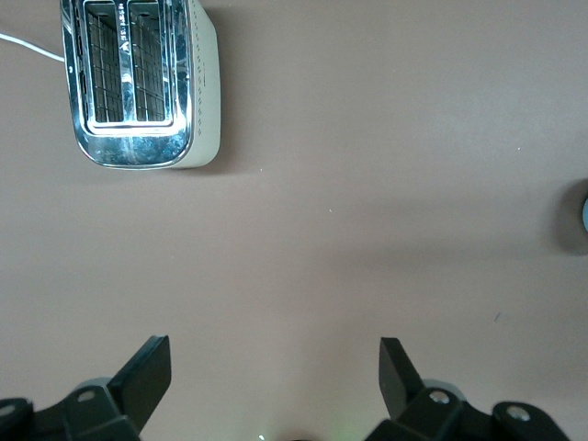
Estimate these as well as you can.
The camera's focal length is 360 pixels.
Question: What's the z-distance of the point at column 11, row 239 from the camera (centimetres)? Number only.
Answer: 64.9

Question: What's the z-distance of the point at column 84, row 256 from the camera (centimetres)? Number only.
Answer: 65.3

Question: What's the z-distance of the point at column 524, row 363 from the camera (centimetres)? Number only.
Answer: 67.7

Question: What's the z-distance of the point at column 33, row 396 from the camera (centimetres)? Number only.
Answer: 70.1

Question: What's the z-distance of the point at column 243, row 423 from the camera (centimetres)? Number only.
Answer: 70.6

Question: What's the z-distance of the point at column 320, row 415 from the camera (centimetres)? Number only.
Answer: 70.1

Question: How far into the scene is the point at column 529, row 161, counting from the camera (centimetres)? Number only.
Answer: 61.3

